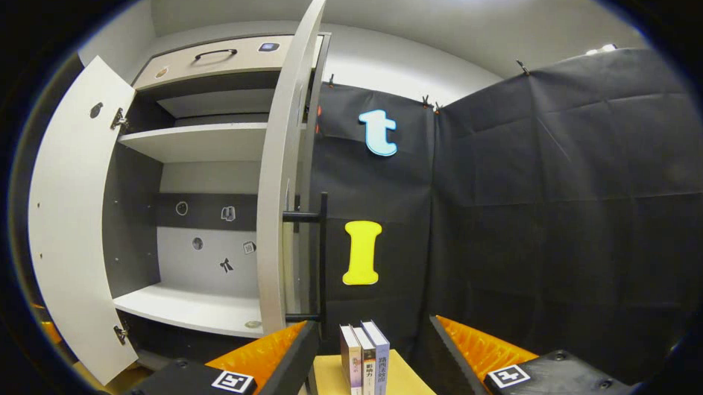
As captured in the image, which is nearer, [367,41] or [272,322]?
[272,322]

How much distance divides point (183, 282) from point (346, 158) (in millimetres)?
872

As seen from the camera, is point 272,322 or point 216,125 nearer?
point 272,322

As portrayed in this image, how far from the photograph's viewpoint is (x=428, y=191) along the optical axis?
1.140 metres

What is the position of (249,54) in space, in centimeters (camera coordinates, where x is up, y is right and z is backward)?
(38.9, -24.4, -43.0)

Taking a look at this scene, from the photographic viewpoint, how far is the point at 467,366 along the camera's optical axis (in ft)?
0.226

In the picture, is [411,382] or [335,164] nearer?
[411,382]

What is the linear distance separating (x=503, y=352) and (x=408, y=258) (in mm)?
1047

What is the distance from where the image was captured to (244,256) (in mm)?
609

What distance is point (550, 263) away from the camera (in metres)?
0.559

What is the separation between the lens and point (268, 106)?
64.6cm

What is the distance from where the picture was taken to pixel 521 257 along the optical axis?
66.8 centimetres

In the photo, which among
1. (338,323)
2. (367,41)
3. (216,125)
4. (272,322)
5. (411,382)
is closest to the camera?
(272,322)

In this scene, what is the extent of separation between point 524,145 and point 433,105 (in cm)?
67.9

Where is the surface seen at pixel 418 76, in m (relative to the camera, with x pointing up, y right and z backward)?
(1.004, 0.464, -1.478)

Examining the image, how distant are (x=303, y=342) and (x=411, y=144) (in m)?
1.176

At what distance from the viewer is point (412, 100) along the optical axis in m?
1.240

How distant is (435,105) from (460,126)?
309 millimetres

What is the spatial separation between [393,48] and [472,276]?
1.795 meters

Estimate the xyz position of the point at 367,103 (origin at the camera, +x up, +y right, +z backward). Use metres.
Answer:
(0.564, 0.079, -1.168)

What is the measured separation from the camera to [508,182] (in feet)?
2.560

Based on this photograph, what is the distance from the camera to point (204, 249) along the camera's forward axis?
1.932ft

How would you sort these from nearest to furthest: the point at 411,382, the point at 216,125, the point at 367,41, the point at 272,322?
the point at 272,322 < the point at 216,125 < the point at 411,382 < the point at 367,41
